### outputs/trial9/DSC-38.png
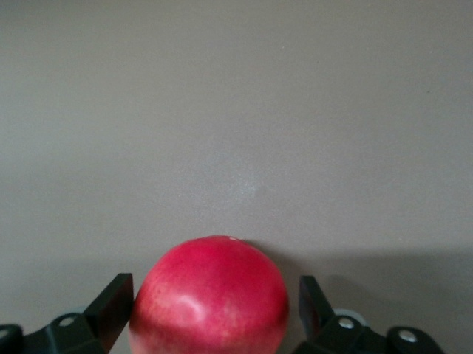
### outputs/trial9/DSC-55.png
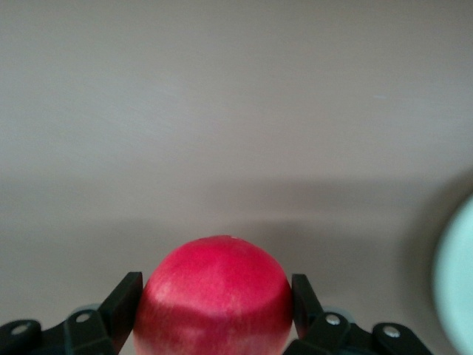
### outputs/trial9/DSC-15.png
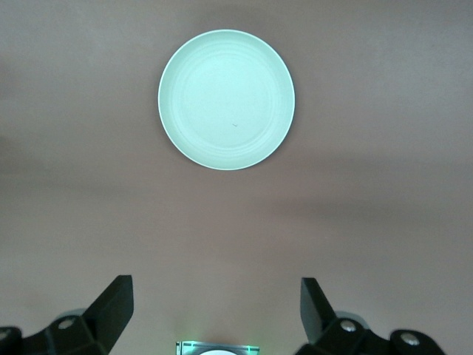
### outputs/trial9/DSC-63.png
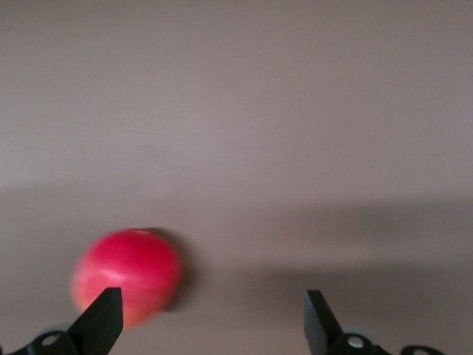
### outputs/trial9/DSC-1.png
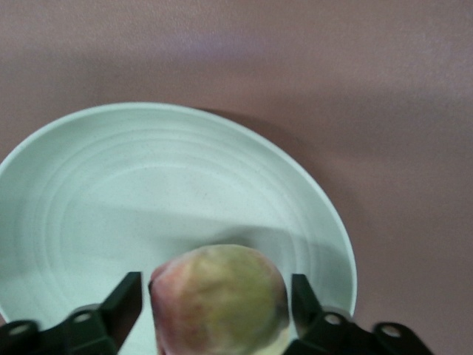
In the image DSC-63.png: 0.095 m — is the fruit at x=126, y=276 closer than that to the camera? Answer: No.
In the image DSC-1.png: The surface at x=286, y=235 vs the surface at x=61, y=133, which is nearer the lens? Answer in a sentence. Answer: The surface at x=61, y=133 is in front.
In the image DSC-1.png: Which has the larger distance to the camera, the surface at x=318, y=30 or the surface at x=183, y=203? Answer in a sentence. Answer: It's the surface at x=183, y=203.
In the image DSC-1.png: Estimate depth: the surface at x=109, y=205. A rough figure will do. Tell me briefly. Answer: Approximately 0.18 m.
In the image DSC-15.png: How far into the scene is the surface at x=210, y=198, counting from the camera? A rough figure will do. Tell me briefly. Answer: Roughly 0.55 m from the viewpoint.
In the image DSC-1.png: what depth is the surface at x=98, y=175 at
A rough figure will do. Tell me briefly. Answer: 0.17 m.
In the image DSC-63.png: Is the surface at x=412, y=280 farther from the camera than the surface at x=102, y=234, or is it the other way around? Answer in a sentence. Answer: The surface at x=102, y=234 is farther.
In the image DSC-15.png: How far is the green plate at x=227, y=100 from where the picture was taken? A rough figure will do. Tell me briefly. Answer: Close to 0.49 m.
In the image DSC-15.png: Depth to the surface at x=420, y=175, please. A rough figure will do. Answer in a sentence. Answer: It's about 0.53 m away.
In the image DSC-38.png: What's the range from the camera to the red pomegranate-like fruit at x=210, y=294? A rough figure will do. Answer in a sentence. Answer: The camera is 0.12 m from the red pomegranate-like fruit at x=210, y=294.
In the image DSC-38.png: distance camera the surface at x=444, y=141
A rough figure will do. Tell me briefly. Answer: 0.16 m, roughly.
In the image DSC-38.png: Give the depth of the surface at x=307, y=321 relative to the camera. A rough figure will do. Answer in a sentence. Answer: It's 0.13 m away.
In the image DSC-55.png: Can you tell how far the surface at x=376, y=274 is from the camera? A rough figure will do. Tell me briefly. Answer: Looks like 0.29 m.
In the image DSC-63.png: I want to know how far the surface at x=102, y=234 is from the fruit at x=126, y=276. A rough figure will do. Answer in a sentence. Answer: I'd say 0.09 m.
